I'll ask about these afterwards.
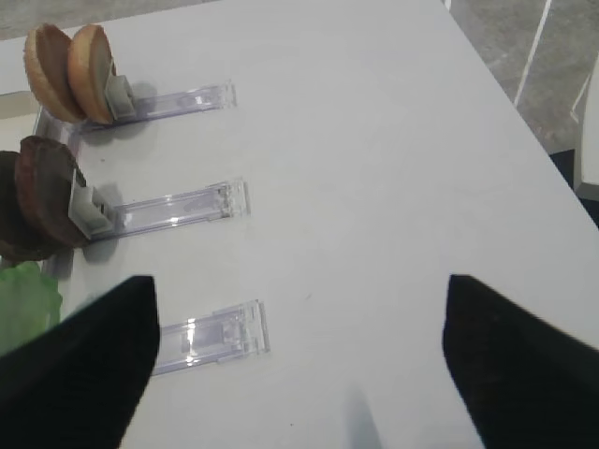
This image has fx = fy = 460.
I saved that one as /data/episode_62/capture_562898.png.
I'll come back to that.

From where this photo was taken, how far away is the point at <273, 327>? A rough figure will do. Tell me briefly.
33 centimeters or so.

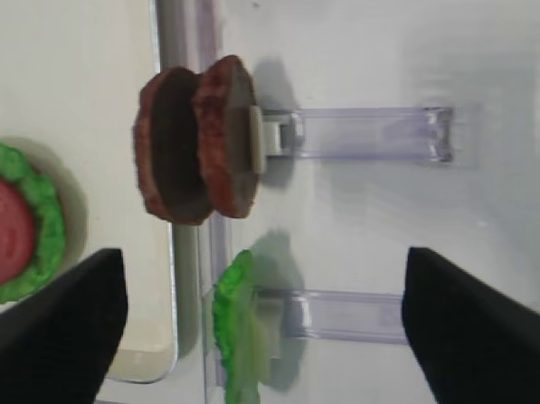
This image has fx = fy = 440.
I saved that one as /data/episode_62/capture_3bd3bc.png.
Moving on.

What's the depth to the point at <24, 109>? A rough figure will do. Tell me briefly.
It's 32 centimeters away.

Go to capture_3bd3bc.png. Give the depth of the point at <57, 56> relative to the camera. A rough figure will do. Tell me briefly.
I'd say 31 centimeters.

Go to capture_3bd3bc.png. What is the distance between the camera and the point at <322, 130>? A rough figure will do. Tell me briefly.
Depth: 29 centimeters.

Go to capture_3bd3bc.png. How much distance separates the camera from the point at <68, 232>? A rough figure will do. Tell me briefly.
About 33 centimeters from the camera.

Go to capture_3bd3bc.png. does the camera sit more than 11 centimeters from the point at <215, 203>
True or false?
True.

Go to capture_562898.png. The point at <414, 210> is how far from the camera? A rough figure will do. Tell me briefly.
I'd say 39 centimeters.

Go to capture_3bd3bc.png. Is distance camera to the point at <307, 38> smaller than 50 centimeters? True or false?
True.

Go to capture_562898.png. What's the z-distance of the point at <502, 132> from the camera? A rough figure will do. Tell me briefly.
About 43 centimeters.

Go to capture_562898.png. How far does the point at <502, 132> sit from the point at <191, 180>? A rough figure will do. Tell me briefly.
I get 29 centimeters.

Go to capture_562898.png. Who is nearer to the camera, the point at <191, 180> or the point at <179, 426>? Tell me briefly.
The point at <179, 426>, by the look of it.

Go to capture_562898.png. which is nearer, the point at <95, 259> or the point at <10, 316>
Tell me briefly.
That would be the point at <10, 316>.

